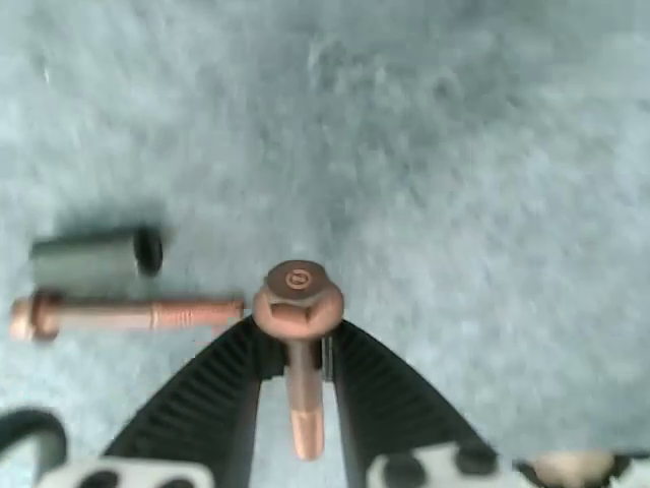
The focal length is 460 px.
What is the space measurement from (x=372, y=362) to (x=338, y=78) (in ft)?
0.245

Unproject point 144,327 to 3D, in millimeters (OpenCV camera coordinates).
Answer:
(-63, 29, 160)

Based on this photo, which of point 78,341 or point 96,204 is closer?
point 96,204

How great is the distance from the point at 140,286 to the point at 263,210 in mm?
55

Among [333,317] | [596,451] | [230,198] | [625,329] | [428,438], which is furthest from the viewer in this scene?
[596,451]

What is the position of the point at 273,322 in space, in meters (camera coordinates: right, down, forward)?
(-0.013, 0.019, 0.114)

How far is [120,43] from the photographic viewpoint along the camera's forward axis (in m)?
0.121

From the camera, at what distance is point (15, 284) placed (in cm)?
16.5

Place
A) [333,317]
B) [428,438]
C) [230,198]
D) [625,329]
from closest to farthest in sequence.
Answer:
[428,438], [333,317], [230,198], [625,329]

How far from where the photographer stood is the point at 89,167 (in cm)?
14.1

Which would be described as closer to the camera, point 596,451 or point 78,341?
point 78,341

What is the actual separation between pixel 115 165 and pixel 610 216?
154 mm

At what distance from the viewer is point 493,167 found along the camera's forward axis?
136mm

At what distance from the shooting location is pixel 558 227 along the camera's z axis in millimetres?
146

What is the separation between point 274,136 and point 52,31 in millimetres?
63

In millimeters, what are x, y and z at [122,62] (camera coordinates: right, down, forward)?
(-54, -49, 124)

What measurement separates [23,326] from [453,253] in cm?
14.5

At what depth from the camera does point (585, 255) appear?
15.1 cm

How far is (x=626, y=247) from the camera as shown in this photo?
5.88 inches

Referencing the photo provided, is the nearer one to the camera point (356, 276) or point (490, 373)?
point (356, 276)

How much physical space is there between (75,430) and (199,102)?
0.536 ft

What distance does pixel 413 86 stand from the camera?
0.125 metres

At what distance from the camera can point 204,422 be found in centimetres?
8.7
